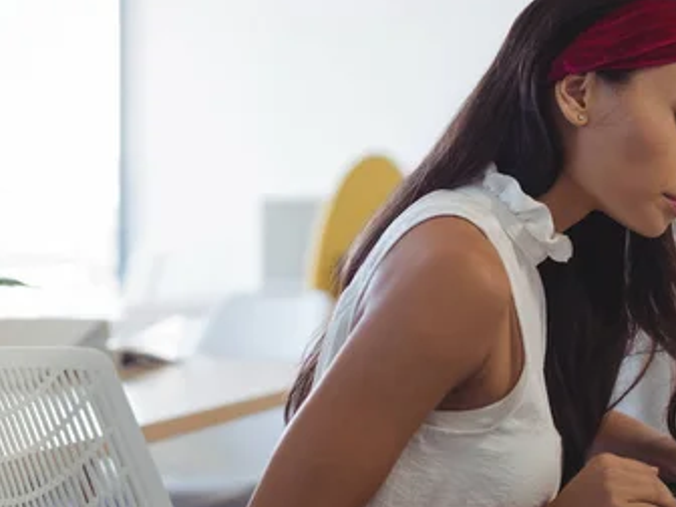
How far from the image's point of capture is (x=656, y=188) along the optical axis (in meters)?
1.15

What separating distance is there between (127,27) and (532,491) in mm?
6272

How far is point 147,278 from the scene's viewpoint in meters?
6.34

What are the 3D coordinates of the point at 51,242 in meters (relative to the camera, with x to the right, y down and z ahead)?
(-1.49, -0.06, 6.51)

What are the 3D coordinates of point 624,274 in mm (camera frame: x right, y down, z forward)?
(314, 23, 1368)

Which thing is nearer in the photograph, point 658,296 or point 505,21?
point 658,296

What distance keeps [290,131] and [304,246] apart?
0.86 meters

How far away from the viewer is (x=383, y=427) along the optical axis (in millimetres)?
1013

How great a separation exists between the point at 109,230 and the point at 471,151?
19.4 ft

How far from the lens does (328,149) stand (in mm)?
6369

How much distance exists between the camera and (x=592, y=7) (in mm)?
1173

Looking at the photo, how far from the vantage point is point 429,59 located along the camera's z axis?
6.04m

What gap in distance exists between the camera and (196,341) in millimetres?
3423

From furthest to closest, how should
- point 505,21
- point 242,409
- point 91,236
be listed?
point 91,236 → point 505,21 → point 242,409

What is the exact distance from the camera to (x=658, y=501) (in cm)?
106

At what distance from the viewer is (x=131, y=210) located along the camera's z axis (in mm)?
7078

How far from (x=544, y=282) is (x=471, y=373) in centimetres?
29

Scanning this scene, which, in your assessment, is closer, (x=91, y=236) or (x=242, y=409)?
(x=242, y=409)

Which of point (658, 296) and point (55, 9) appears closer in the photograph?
point (658, 296)

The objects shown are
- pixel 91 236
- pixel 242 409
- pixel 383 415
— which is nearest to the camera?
pixel 383 415

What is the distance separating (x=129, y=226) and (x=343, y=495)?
620cm

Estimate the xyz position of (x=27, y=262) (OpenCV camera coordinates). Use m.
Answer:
(-1.58, 0.05, 6.36)

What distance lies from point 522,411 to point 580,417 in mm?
243
